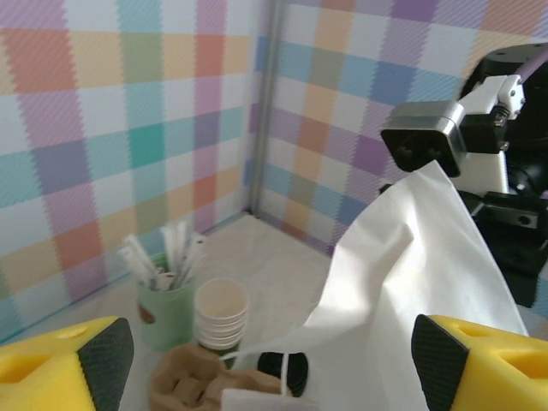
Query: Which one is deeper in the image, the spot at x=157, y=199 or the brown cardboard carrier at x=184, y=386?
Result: The spot at x=157, y=199.
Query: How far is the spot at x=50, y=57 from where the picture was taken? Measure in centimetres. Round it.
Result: Around 51 centimetres.
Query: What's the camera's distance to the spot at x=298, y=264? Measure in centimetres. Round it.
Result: Around 91 centimetres.
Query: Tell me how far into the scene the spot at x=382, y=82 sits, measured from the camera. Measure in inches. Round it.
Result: Around 31 inches.
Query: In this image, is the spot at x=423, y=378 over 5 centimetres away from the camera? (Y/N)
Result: Y.
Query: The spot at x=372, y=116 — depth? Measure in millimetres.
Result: Around 819 millimetres.
